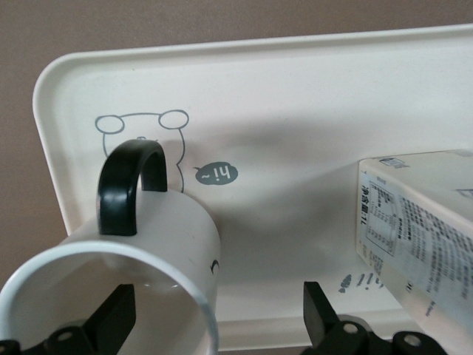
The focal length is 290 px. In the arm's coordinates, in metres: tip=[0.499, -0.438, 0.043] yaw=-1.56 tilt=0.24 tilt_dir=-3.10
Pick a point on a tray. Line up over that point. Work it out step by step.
Tray: pixel (295, 97)
Where the gripper would land: (220, 289)
Offset right in the picture ≈ 0.048 m
Offset up in the picture ≈ 0.102 m
Picture right, in the arm's axes = (cos(yaw), sin(yaw)) = (cos(-1.56), sin(-1.56)) = (0.011, -1.000)
Picture up, in the arm's axes = (-sin(yaw), cos(yaw)) = (1.000, 0.011)
Move = offset right × picture right + offset up × picture up = 0.048 × (0.011, -1.000) + 0.102 × (1.000, 0.011) = (0.103, -0.047) m
Goal = tip + move = (0.499, -0.438) + (0.103, -0.047) = (0.602, -0.485) m
Distance to move = √(0.103² + (-0.047)²) = 0.113 m
Lined up before moving (within 0.02 m)? 0.113 ≥ 0.02, so no
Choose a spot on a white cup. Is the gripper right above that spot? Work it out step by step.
White cup: pixel (159, 248)
Where the gripper would land: (220, 289)
Offset right in the picture ≈ -0.023 m
Offset up in the picture ≈ 0.046 m
Picture right, in the arm's axes = (cos(yaw), sin(yaw)) = (cos(-1.56), sin(-1.56)) = (0.011, -1.000)
Picture up, in the arm's axes = (-sin(yaw), cos(yaw)) = (1.000, 0.011)
Move = offset right × picture right + offset up × picture up = -0.023 × (0.011, -1.000) + 0.046 × (1.000, 0.011) = (0.046, 0.024) m
Goal = tip + move = (0.499, -0.438) + (0.046, 0.024) = (0.545, -0.414) m
Distance to move = √(0.046² + 0.024²) = 0.052 m
Lined up (within 0.02 m)? 0.052 ≥ 0.02, so no
